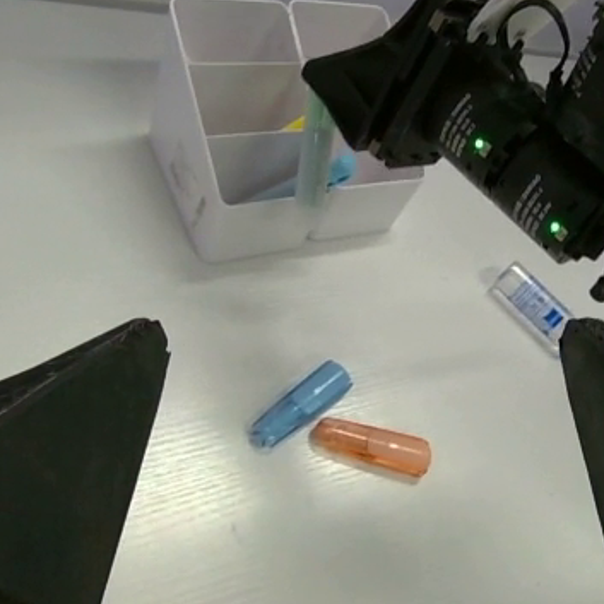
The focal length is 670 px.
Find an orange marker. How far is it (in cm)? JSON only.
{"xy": [404, 454], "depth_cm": 46.6}
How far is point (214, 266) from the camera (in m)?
0.516
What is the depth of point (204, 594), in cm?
37.7
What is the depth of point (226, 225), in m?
0.480
